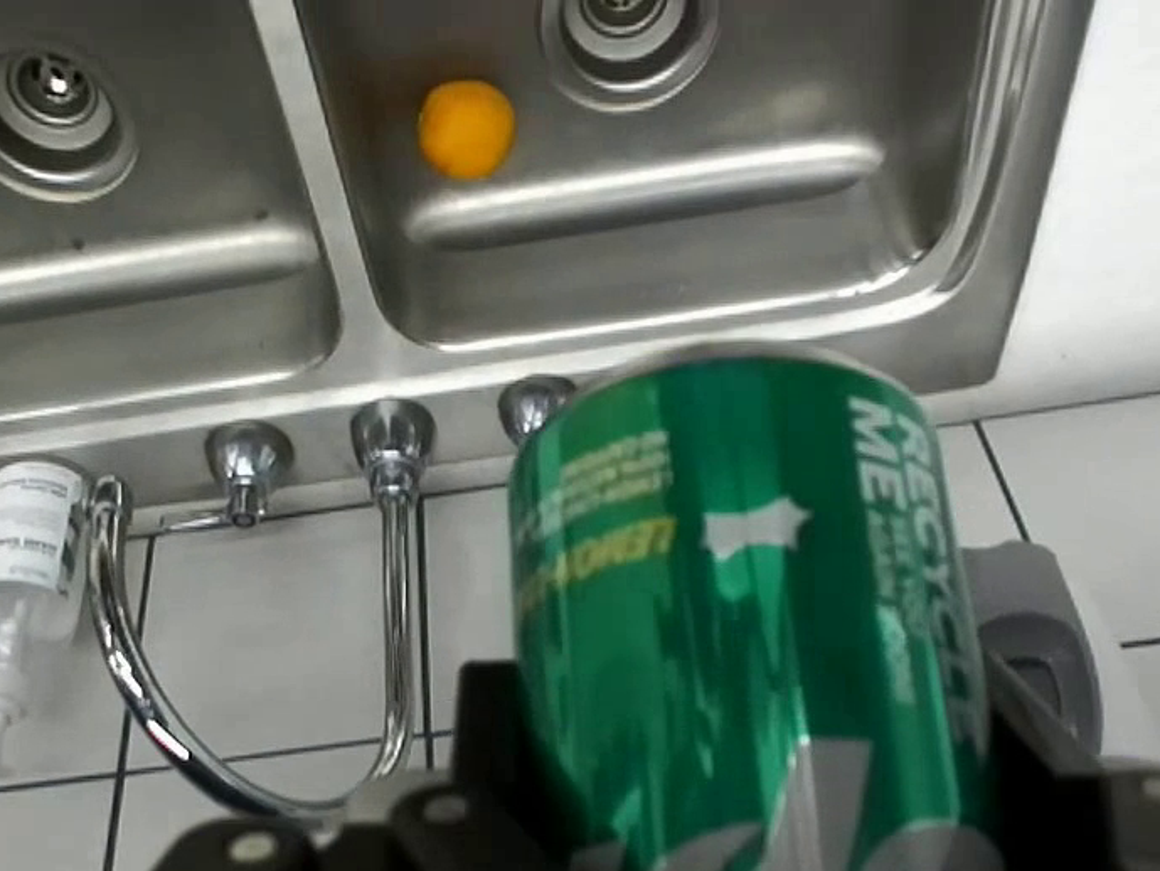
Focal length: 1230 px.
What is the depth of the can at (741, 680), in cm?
14.0
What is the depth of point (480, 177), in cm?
82.4
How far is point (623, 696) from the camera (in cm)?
13.4
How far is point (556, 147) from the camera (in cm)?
81.9
